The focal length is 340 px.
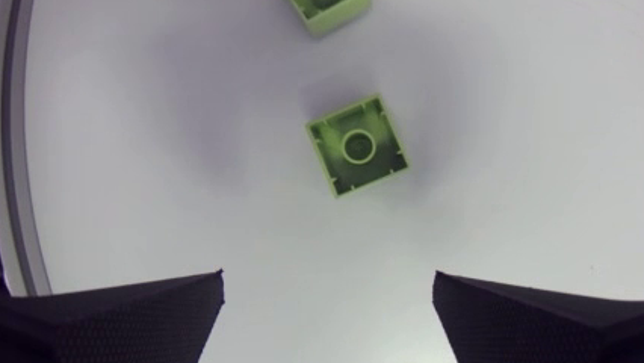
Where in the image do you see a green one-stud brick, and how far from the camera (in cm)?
(356, 147), 13.5 cm

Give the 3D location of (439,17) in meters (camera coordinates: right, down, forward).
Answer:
(0.055, -0.079, 0.144)

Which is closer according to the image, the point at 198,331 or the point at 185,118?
the point at 198,331

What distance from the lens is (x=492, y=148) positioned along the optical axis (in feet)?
0.470

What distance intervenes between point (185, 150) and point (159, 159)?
0.66 inches

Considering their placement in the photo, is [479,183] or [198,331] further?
[479,183]

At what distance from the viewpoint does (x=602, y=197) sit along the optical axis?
135 mm

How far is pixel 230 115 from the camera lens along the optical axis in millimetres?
159

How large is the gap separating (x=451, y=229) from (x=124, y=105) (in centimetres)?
18.3

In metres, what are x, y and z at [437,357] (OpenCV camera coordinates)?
(0.058, 0.089, 0.150)

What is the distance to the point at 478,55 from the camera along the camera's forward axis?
142mm

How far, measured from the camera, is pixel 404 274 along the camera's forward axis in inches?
5.94

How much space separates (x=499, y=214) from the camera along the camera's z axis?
14.4 centimetres

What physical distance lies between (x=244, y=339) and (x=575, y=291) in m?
0.178

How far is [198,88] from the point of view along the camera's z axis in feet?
0.529

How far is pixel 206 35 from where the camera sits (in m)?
0.160

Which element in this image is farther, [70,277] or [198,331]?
[70,277]

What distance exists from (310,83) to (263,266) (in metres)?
0.089
